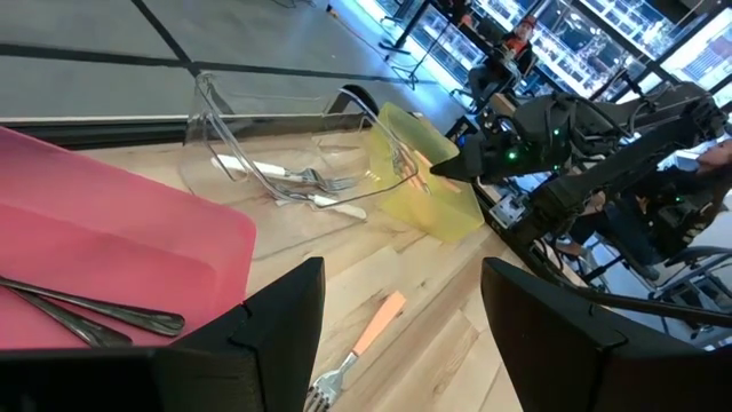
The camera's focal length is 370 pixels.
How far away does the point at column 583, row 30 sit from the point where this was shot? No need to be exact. 154 in
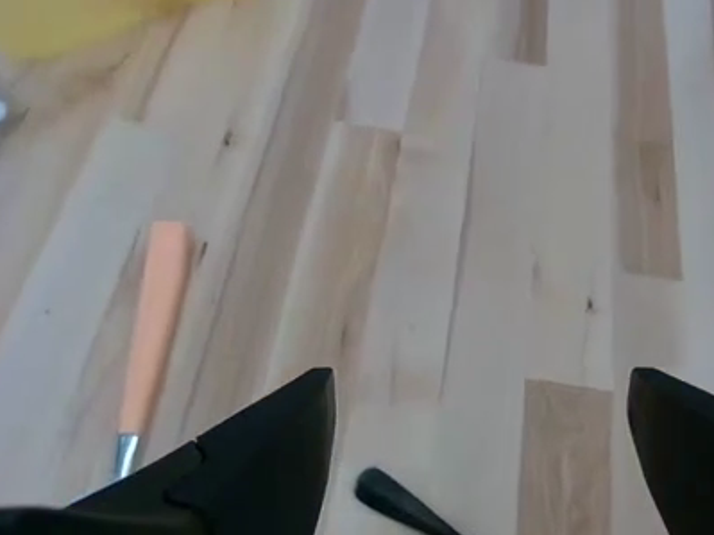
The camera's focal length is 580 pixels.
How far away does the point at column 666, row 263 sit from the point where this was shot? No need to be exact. 13 in
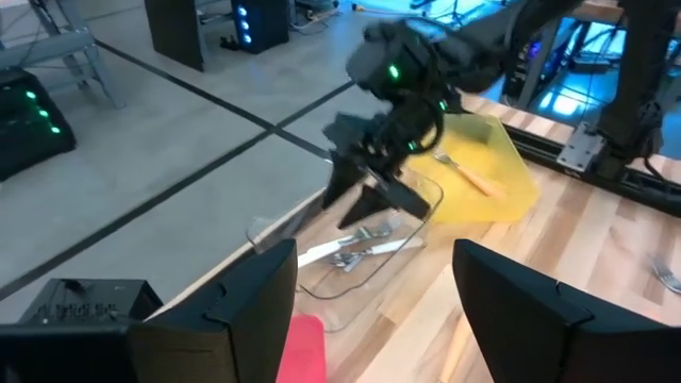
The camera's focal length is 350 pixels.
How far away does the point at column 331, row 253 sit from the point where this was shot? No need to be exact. 21 in
